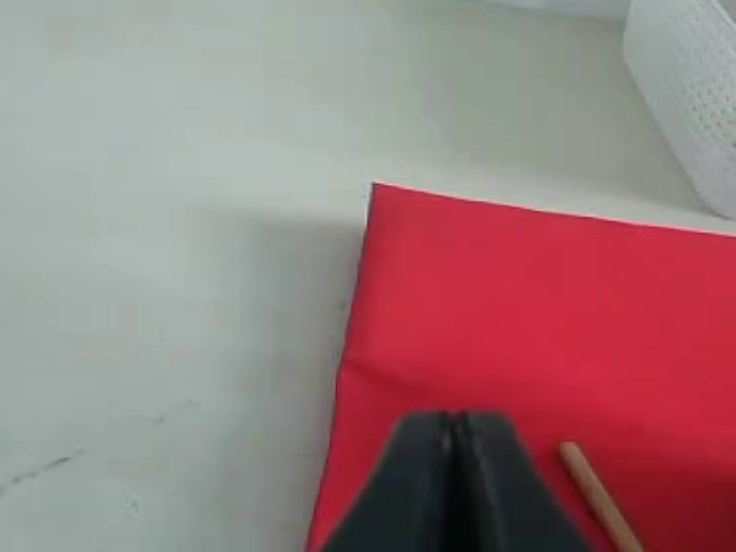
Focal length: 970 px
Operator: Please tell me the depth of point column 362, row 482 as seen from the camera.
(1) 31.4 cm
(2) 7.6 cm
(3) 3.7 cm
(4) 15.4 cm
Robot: (1) 31.4 cm
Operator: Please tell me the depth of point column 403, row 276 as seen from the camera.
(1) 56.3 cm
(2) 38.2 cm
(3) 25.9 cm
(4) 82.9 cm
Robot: (2) 38.2 cm
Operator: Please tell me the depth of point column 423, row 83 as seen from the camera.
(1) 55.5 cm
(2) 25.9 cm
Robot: (1) 55.5 cm
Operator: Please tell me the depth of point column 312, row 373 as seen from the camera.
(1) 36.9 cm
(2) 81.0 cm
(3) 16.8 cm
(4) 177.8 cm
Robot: (1) 36.9 cm
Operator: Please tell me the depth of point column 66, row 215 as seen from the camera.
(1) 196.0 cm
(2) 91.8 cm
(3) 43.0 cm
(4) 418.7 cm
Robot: (3) 43.0 cm
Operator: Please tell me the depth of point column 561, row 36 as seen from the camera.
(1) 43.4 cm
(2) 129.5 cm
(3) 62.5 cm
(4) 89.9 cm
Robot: (3) 62.5 cm
